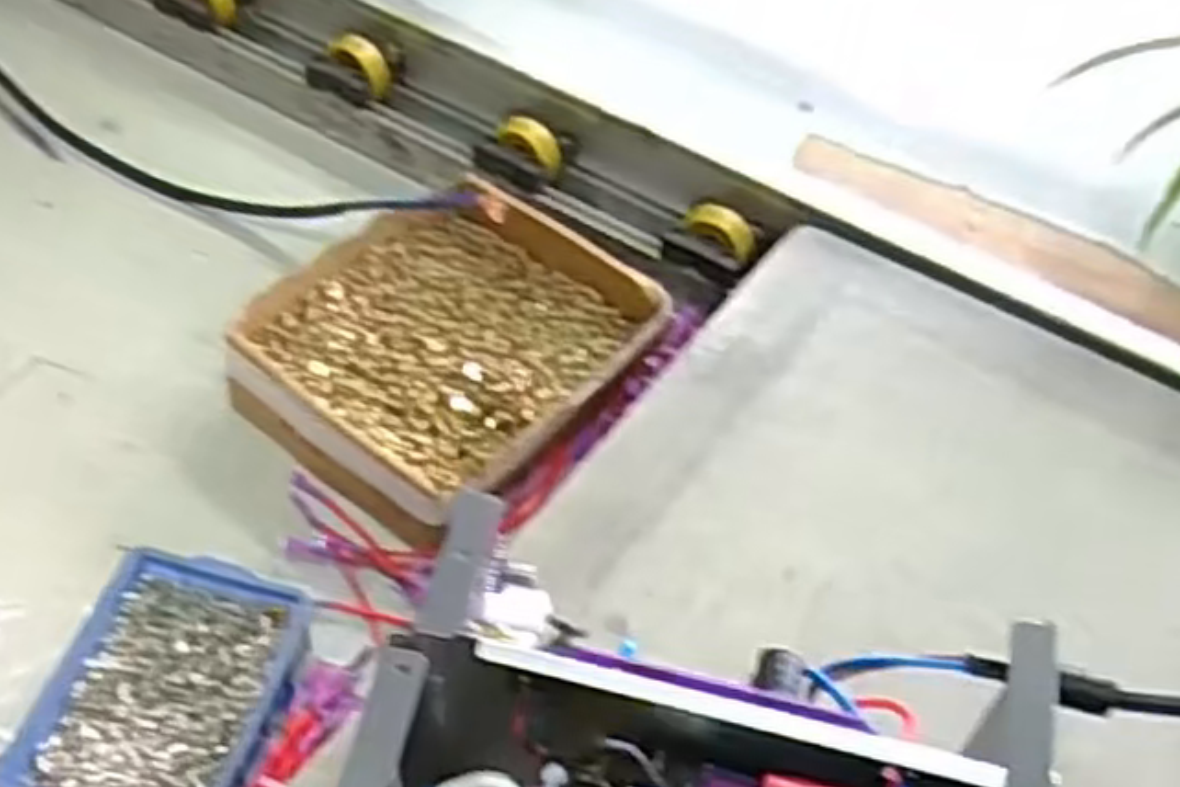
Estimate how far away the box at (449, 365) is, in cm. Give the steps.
Opposite edges: (300, 466), (555, 220)
Physical size ≈ 21.1 cm
Size in the image = √((555 − 300)² + (466 − 220)²) = 354 px
Focal length ≈ 1270 px
Distance from the camera = focal length × physical size ÷ size in the image = 1270 × 21.1 ÷ 354 = 75.7 cm
